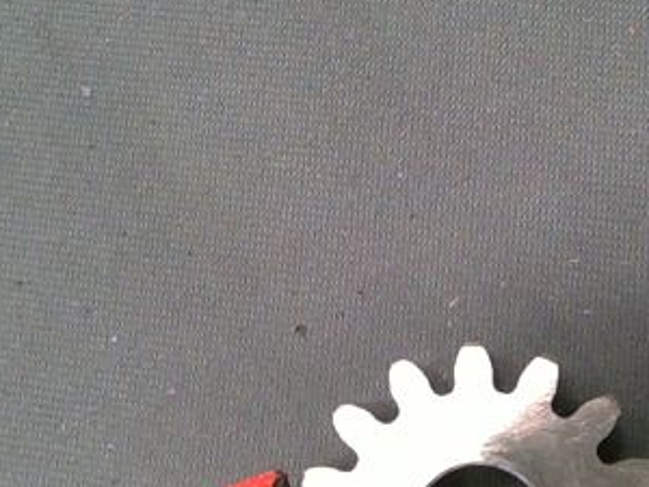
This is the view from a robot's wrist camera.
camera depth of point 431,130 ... 123 mm
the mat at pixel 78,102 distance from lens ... 136 mm
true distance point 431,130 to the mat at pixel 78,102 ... 54 mm
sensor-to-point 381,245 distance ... 121 mm
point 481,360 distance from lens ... 105 mm
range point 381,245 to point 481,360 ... 24 mm
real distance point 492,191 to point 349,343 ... 30 mm
